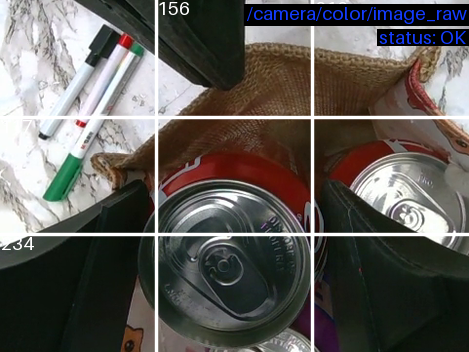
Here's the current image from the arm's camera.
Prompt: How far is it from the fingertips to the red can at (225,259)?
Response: 3.9cm

